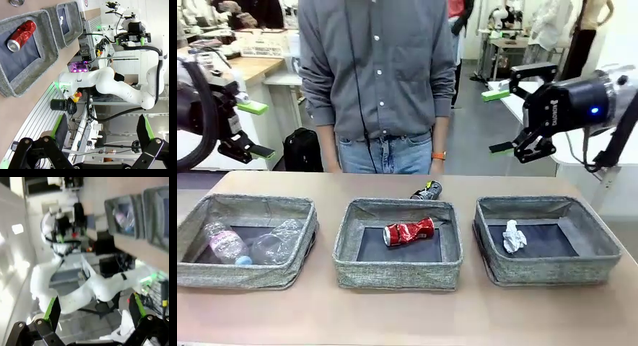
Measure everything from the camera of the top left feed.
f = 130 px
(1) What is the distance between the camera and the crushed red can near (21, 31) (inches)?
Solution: 14.7 inches
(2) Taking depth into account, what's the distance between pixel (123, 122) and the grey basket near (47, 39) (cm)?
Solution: 302.8 centimetres
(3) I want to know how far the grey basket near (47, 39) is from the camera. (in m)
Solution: 0.504 metres
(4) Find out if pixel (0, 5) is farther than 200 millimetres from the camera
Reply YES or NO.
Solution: YES
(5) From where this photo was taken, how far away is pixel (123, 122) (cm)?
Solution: 305.7 centimetres
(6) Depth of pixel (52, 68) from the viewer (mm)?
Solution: 635 millimetres
